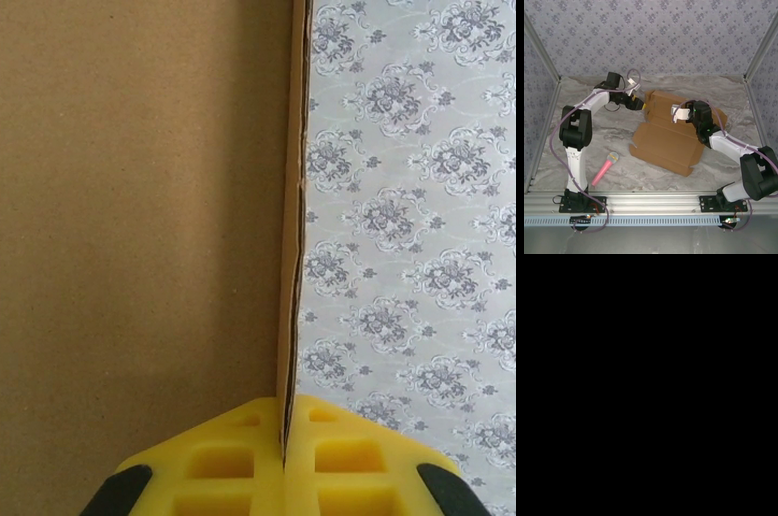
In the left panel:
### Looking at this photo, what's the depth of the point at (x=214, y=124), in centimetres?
13.1

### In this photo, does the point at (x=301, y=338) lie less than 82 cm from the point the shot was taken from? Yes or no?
Yes.

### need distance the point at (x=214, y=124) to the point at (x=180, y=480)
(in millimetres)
101

